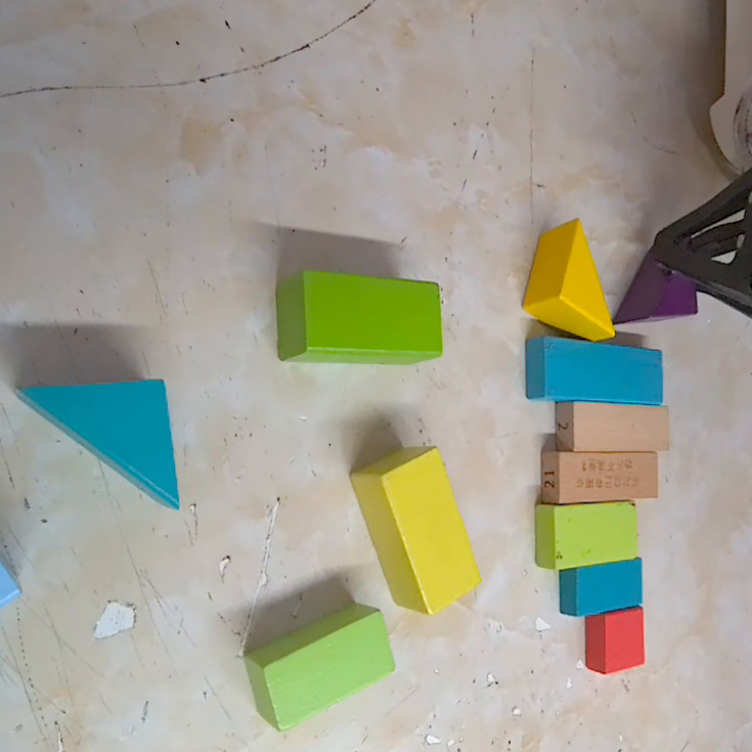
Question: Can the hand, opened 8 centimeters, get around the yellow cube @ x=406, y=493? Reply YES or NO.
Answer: YES.

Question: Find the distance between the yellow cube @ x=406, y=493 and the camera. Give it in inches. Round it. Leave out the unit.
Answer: 11

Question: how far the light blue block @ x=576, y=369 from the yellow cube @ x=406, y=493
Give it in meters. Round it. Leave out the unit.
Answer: 0.12

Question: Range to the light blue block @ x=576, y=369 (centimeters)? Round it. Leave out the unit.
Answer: 35

